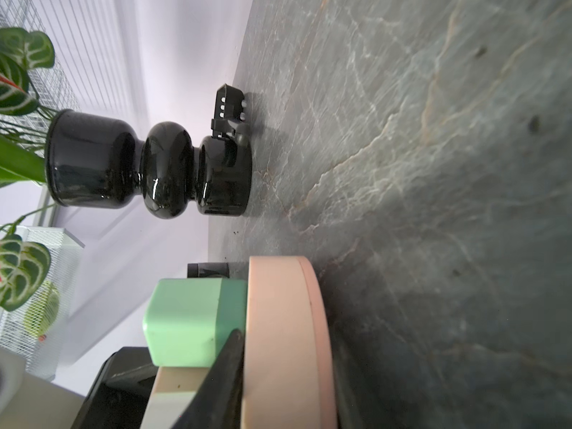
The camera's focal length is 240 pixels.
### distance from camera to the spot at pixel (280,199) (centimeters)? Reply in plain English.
18.9 centimetres.

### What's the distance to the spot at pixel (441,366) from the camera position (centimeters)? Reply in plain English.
About 7.1 centimetres.

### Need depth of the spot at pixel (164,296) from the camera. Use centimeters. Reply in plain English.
Estimated at 10.8 centimetres.

